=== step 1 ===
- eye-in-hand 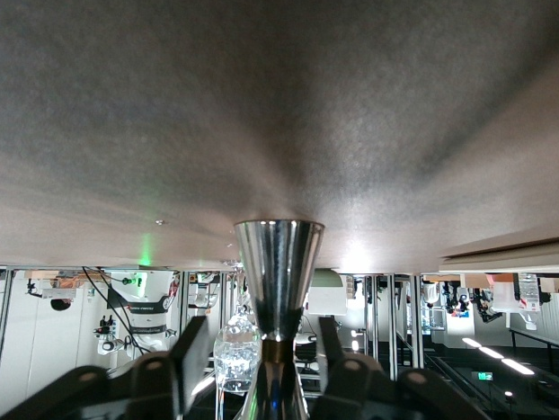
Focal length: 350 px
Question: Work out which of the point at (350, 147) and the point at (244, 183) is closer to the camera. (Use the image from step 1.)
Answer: The point at (350, 147)

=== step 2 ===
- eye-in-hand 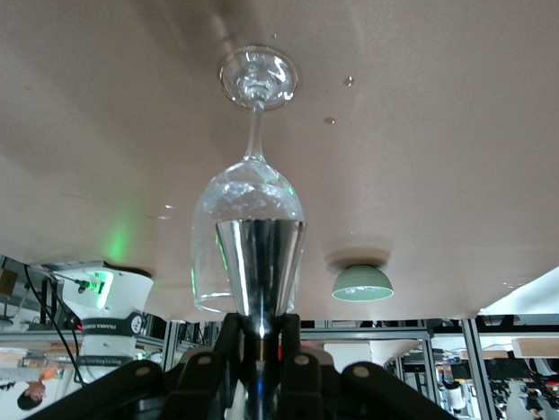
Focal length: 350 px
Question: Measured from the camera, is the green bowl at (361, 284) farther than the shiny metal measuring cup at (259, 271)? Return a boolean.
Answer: True

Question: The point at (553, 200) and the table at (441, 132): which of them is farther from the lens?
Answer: The point at (553, 200)

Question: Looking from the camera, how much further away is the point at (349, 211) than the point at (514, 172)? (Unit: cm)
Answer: 10.4 cm

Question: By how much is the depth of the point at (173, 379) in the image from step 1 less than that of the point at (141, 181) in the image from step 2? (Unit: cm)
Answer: 34.9 cm

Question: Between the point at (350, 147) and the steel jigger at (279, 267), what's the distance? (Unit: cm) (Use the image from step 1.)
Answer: 9.0 cm

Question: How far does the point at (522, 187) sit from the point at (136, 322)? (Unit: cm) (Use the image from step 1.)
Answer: 119.7 cm

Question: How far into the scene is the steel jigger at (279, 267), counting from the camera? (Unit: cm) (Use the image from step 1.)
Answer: 14.4 cm

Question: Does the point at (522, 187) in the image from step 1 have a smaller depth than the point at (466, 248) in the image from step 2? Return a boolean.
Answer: True

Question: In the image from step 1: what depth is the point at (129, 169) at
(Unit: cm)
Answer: 7.6 cm

